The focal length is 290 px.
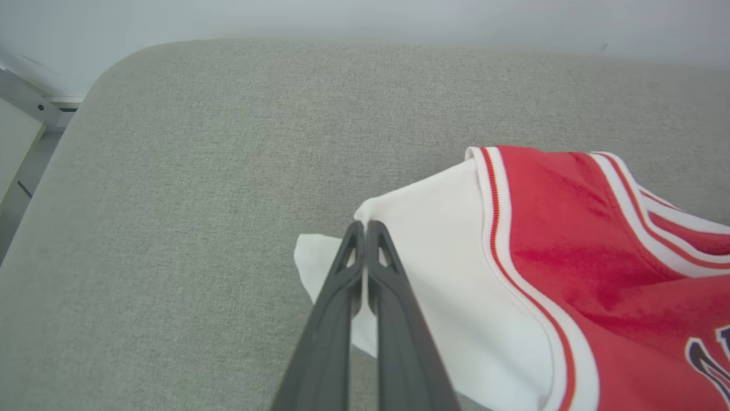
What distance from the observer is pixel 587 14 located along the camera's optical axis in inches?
12.76

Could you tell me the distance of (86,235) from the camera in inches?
7.33

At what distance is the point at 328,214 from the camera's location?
0.591ft

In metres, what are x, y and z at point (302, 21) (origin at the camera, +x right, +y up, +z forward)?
(-0.087, 0.255, 0.390)

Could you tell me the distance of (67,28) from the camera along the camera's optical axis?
44.4cm

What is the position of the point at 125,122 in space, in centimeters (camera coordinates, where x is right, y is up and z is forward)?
(-19.4, 6.8, 22.5)

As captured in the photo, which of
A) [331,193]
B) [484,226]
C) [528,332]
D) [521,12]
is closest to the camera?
[528,332]

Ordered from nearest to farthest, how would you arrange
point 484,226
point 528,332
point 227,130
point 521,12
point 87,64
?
1. point 528,332
2. point 484,226
3. point 227,130
4. point 521,12
5. point 87,64

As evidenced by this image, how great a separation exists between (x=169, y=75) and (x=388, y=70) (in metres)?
0.19

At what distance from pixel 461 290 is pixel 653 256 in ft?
0.35

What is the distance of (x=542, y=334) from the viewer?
0.429 feet

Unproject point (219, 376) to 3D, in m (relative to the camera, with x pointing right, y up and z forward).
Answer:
(-0.076, -0.089, 0.149)

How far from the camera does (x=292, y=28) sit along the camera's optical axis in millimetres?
402

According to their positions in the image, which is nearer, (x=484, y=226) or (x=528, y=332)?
(x=528, y=332)

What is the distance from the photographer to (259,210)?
0.611 ft

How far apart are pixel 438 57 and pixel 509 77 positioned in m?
0.06

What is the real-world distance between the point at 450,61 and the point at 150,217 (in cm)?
25.0

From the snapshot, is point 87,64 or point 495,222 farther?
point 87,64

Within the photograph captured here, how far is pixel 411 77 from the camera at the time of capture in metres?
0.22

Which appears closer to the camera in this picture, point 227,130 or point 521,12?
point 227,130

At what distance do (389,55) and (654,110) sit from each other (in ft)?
0.65

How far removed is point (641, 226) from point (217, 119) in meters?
0.29

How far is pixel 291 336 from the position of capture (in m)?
0.16
